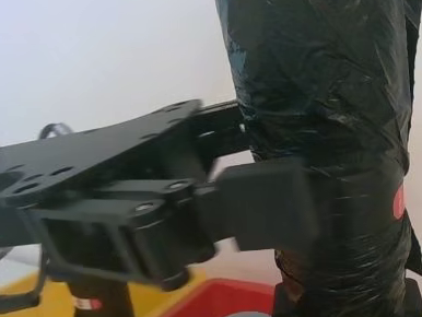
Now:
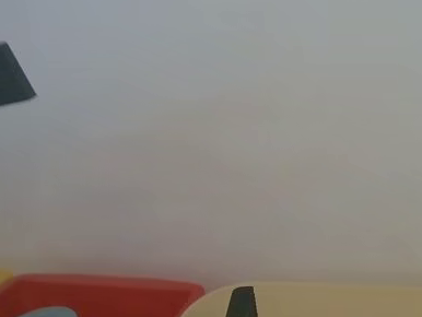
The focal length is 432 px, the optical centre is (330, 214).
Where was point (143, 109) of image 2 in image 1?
hidden
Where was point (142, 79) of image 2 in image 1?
hidden
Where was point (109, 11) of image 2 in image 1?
hidden
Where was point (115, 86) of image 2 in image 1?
hidden
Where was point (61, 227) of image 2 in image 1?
hidden
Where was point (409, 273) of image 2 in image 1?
out of view
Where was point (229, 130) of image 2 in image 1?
out of view
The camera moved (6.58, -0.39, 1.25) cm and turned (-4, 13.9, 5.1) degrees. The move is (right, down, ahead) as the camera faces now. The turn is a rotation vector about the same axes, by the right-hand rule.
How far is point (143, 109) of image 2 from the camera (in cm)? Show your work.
In image 1: hidden, so can't triangulate
Depth by eye ≈ 33.3 cm
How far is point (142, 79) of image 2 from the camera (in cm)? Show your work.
In image 1: hidden, so can't triangulate
Depth by eye ≈ 32.3 cm
